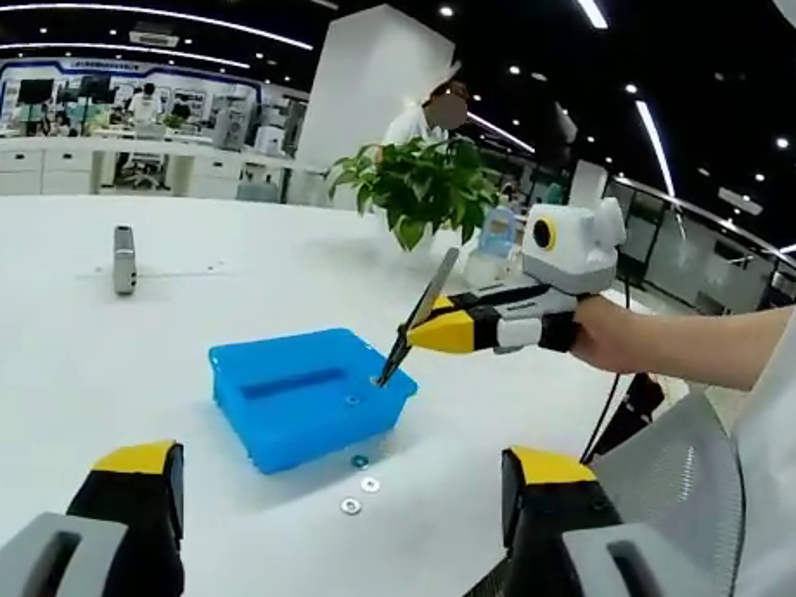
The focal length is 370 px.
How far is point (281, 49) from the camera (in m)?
4.924
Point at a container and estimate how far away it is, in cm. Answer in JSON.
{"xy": [298, 398], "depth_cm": 34.9}
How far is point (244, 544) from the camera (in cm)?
18.8
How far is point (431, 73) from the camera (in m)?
3.049
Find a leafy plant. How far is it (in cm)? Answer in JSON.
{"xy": [424, 186], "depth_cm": 70.8}
